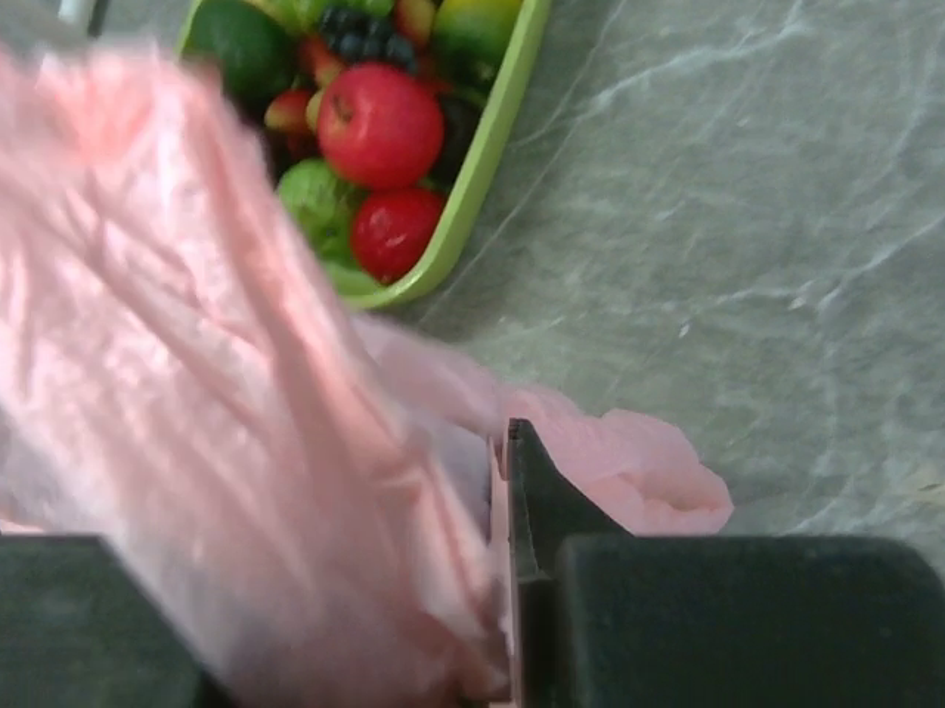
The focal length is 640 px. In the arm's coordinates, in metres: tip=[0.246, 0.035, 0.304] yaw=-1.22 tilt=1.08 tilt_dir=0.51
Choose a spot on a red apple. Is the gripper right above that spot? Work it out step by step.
Red apple: at (380, 118)
Where the gripper would land: (635, 457)
Error right in the picture ~ -0.134 m
Error up in the picture ~ 0.201 m
Picture right, in the arm's axes = (cos(yaw), sin(yaw)) = (cos(-1.22), sin(-1.22)) = (0.344, -0.939)
Picture up, in the arm's axes = (-sin(yaw), cos(yaw)) = (0.939, 0.344)
Move = error right * picture right + error up * picture up = -0.134 * (0.344, -0.939) + 0.201 * (0.939, 0.344) = (0.143, 0.195) m
Target = tip + move = (0.246, 0.035) + (0.143, 0.195) = (0.389, 0.230) m
Length of the move = sqrt(0.143**2 + 0.195**2) = 0.242 m
Lined up (within 0.02 m)? 0.242 >= 0.02, so no
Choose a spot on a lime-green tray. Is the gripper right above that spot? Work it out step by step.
Lime-green tray: at (400, 294)
Where the gripper would land: (635, 457)
Error right in the picture ~ -0.136 m
Error up in the picture ~ 0.102 m
Picture right, in the arm's axes = (cos(yaw), sin(yaw)) = (cos(-1.22), sin(-1.22)) = (0.344, -0.939)
Picture up, in the arm's axes = (-sin(yaw), cos(yaw)) = (0.939, 0.344)
Move = error right * picture right + error up * picture up = -0.136 * (0.344, -0.939) + 0.102 * (0.939, 0.344) = (0.049, 0.163) m
Target = tip + move = (0.246, 0.035) + (0.049, 0.163) = (0.295, 0.198) m
Length of the move = sqrt(0.049**2 + 0.163**2) = 0.170 m
Lined up (within 0.02 m)? 0.170 >= 0.02, so no
